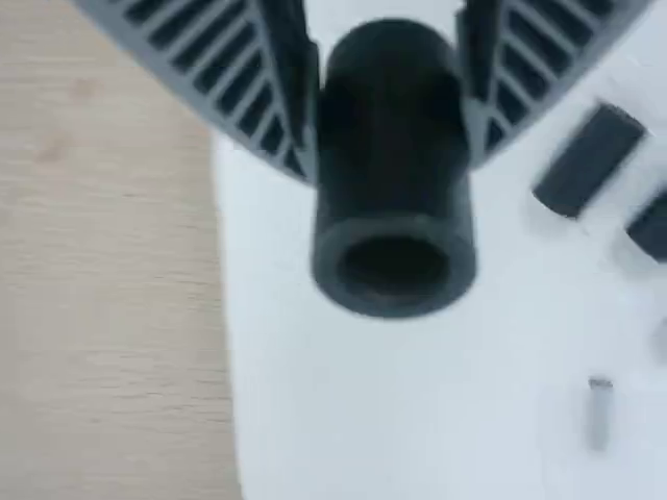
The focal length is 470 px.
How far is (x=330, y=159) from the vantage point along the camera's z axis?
112mm

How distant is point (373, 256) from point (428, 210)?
0.81 inches

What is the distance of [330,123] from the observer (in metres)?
0.12

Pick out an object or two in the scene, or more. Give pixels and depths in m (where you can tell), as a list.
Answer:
- black sleeve (394, 223): 0.098 m
- bare tabletop (103, 261)

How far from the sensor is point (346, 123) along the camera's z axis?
112 millimetres

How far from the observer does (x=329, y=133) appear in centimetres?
11.6

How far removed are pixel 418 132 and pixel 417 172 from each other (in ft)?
0.04

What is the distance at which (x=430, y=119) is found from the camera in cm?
11.0

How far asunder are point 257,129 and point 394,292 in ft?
0.17

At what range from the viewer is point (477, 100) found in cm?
10.6

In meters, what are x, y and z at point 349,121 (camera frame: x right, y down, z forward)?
(0.005, -0.029, 0.112)

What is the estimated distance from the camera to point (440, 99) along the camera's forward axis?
113 mm

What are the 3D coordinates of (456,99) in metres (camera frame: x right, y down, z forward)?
(0.032, -0.035, 0.115)

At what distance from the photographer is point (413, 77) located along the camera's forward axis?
0.372 ft
